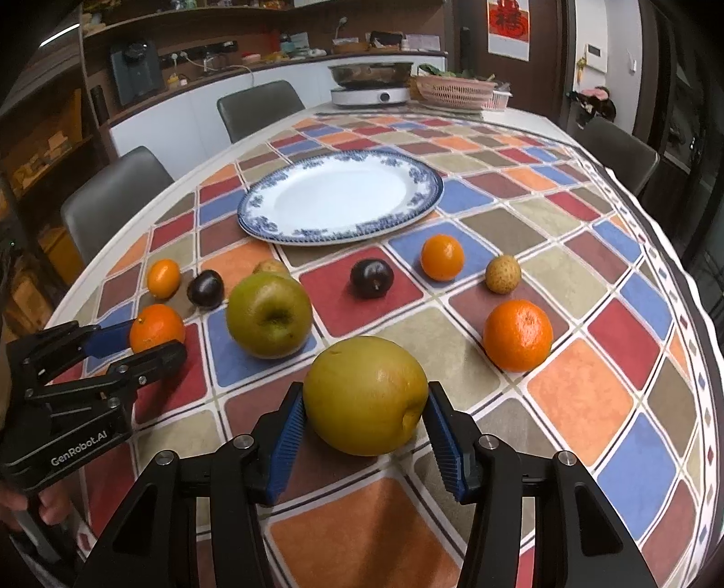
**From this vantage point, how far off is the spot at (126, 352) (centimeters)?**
15.4 cm

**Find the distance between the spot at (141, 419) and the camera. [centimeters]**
13.0 cm

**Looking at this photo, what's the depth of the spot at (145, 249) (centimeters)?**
27.5 cm

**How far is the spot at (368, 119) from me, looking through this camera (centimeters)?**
56.4 cm

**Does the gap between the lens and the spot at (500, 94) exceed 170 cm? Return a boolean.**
false

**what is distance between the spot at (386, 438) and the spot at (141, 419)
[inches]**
6.4 in

